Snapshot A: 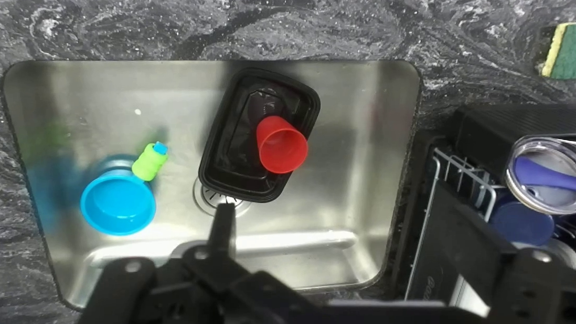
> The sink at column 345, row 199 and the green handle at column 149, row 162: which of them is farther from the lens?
The sink is further away.
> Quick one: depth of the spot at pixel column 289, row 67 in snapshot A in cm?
62.2 centimetres, roughly.
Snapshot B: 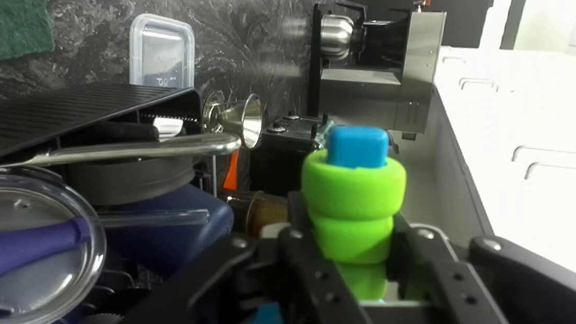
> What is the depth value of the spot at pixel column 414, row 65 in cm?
That's 155.8 centimetres.
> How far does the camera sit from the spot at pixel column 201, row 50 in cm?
67.1 centimetres.
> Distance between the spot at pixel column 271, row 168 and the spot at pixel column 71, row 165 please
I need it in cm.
It's about 83.6 centimetres.
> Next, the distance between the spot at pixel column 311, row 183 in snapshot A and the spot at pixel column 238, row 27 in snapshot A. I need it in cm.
It comes to 36.0 centimetres.
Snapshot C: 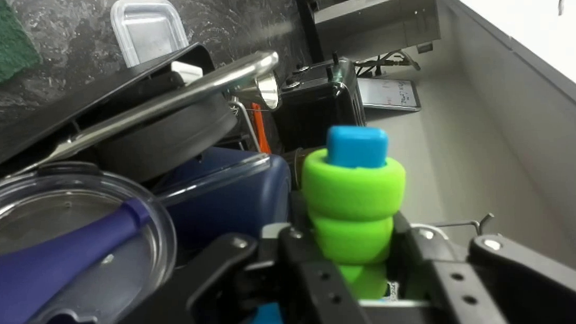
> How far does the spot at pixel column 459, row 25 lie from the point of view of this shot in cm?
About 111.9 centimetres.
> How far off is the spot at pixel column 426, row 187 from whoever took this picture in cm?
The camera is 98.7 centimetres from the spot at pixel column 426, row 187.
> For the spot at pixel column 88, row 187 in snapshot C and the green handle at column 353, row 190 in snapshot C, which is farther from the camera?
It would be the spot at pixel column 88, row 187 in snapshot C.
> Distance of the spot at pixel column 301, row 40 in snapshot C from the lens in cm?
Depth: 145.7 centimetres.
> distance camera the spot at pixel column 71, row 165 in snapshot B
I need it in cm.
The camera is 21.2 centimetres from the spot at pixel column 71, row 165 in snapshot B.
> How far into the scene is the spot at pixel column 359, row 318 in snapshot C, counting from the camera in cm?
I'd estimate 8.0 centimetres.
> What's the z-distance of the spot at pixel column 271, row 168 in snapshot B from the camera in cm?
That's 104.3 centimetres.
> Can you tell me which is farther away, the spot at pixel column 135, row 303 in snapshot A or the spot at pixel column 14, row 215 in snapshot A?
It would be the spot at pixel column 14, row 215 in snapshot A.
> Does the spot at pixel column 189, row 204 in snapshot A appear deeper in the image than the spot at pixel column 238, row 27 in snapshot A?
yes
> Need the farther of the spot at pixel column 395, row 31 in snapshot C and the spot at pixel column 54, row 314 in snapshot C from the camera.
The spot at pixel column 395, row 31 in snapshot C is farther.
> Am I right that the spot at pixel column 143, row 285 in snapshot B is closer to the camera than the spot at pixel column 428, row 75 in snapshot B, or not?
yes
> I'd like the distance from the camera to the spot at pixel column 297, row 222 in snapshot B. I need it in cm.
13.7 centimetres from the camera.
